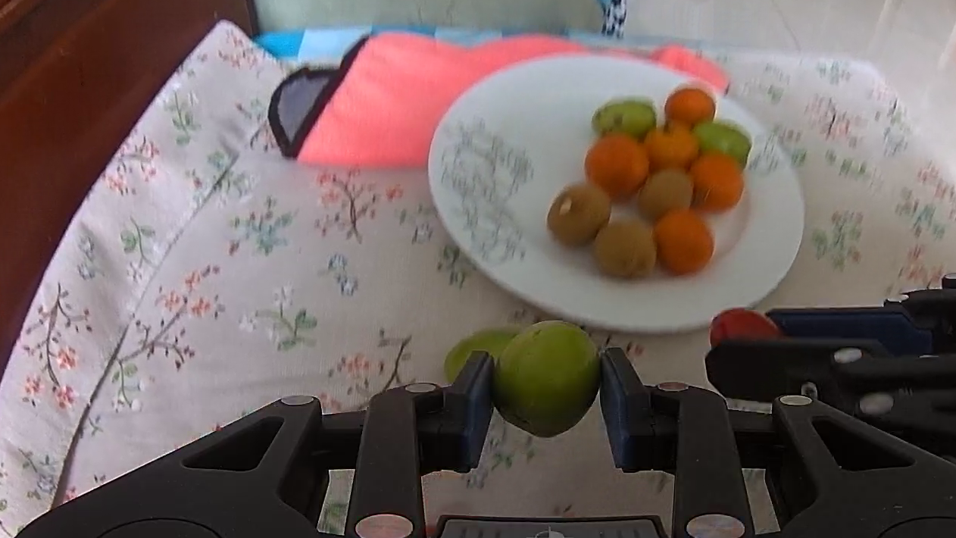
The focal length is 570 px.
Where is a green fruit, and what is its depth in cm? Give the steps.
Pixel: (548, 372)
Edge pixels: (521, 428), (572, 325)
Size in pixels = sqrt((572 - 521)**2 + (428 - 325)**2) = 115 px
Real size ~ 2.9 cm
Depth = focal length * real size / size in pixels = 570 * 2.9 / 115 = 14.4 cm
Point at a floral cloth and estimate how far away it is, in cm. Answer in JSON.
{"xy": [216, 279], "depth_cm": 24.9}
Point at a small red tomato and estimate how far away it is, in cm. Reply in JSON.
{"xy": [738, 324], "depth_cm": 16.5}
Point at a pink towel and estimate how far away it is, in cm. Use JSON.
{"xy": [384, 112], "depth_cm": 31.1}
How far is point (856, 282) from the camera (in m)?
0.278
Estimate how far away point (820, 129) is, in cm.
37.8
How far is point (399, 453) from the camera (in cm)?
8.0
